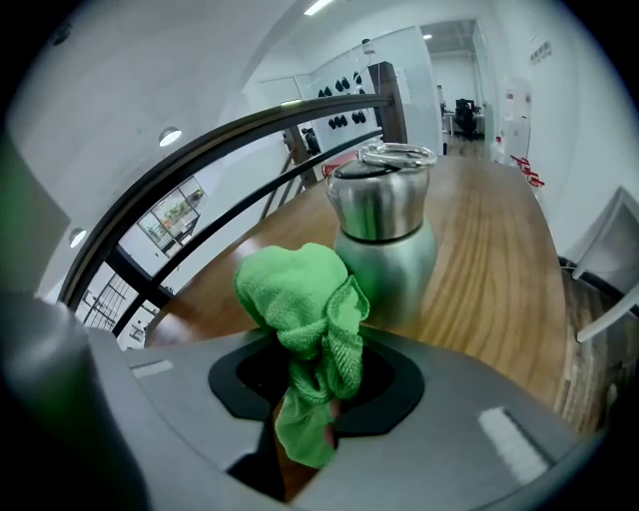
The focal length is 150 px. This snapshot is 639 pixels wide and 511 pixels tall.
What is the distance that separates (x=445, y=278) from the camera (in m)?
0.136

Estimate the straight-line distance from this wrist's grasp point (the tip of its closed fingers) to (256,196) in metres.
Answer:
0.472

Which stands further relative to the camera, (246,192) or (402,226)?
(246,192)

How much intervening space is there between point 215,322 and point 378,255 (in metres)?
0.259

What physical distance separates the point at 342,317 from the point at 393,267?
4.0 cm

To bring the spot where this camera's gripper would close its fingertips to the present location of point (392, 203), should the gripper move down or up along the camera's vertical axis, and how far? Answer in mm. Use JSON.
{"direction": "up", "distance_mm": 74}

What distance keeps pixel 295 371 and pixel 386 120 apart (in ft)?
4.182

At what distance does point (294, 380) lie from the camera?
0.256 ft

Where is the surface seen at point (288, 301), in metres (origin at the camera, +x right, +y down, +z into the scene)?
(-0.018, 0.029, 0.080)

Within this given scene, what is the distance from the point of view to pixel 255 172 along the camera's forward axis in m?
1.726

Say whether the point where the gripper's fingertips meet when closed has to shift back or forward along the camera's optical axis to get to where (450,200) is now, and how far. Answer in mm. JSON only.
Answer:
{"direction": "forward", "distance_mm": 111}

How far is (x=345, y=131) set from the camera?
2900 mm

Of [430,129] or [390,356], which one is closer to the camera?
[390,356]

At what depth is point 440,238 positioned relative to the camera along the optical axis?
0.174 meters

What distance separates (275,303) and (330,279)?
36mm

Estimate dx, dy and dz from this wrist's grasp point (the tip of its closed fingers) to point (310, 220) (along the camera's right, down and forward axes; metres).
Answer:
(-0.015, -0.118, 0.213)

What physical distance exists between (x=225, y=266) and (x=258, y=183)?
1823mm

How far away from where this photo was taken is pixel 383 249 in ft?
0.246

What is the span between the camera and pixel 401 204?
0.206 ft

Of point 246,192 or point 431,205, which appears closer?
point 431,205

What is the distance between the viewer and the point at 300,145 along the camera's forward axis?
1821 mm

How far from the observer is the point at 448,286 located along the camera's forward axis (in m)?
0.129

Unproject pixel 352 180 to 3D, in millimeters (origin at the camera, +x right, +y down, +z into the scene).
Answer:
(15, -32, 64)

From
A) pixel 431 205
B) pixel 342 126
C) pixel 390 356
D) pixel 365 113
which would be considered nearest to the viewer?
pixel 390 356

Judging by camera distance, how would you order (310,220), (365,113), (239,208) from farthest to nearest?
(365,113) → (239,208) → (310,220)

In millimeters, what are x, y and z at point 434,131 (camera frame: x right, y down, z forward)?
(1946, -2022, 1772)

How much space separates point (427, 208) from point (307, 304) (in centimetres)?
26.3
